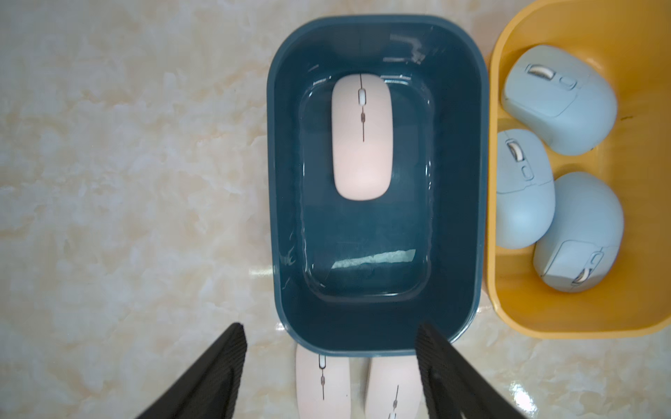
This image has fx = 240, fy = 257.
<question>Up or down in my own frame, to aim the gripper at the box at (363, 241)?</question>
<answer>It's down.</answer>
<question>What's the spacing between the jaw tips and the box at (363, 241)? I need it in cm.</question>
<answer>Looks like 15.5 cm.</answer>
